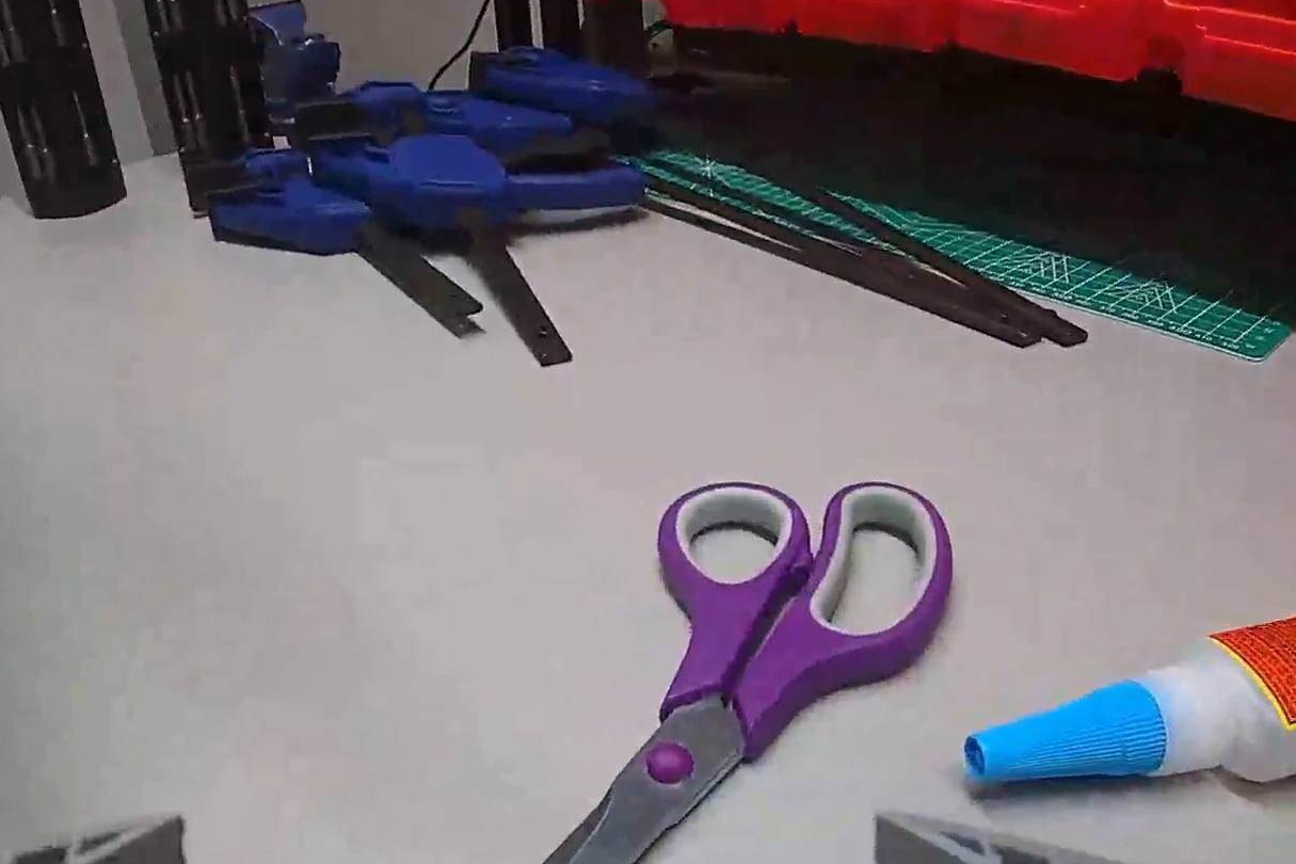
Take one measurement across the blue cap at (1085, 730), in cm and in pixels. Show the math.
Physical span: about 3.9 cm
Edge pixels: (968, 738), (1165, 726)
Apparent span = sqrt((1165 - 968)^2 + (738 - 726)^2) = 197 px
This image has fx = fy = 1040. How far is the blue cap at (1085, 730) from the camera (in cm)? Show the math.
Depth = focal length * physical span / apparent span = 1040 * 3.9 / 197 = 20.6 cm
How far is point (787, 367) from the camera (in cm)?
38.0
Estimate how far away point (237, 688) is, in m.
0.260
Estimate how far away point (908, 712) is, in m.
0.230
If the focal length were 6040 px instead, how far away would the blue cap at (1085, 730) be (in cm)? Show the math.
Depth = focal length * physical span / apparent span = 6040 * 3.9 / 197 = 119.6 cm
